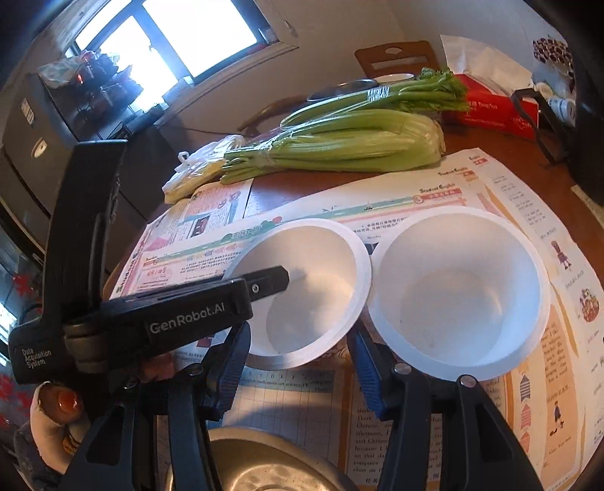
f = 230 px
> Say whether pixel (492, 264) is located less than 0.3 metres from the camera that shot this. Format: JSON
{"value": true}
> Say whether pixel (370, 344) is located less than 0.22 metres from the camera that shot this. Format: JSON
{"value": true}
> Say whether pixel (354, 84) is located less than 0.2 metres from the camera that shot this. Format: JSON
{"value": false}
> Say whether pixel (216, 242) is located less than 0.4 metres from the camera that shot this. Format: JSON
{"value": true}
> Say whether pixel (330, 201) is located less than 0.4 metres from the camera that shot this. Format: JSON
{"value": true}
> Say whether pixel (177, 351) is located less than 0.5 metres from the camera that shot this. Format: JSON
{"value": true}
